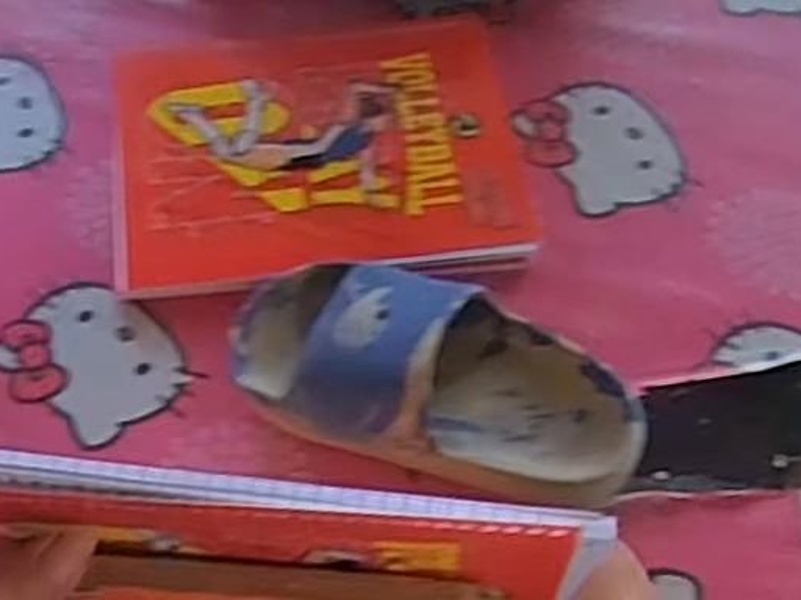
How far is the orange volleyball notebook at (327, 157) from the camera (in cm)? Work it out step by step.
Edge pixels: (117, 173), (517, 140)
Physical span parallel to the image plane ≈ 20.4 cm
Apparent span = √((517 − 117)² + (173 − 140)²) = 401 px
Focal length ≈ 1100 px
Distance from the camera = focal length × physical span ÷ apparent span = 1100 × 20.4 ÷ 401 = 56.0 cm
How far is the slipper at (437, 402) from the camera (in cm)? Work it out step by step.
Edge pixels: (237, 317), (646, 436)
Physical span parallel to the image plane ≈ 18.1 cm
Apparent span = √((646 − 237)² + (436 − 317)²) = 426 px
Distance from the camera = focal length × physical span ÷ apparent span = 1100 × 18.1 ÷ 426 = 46.7 cm
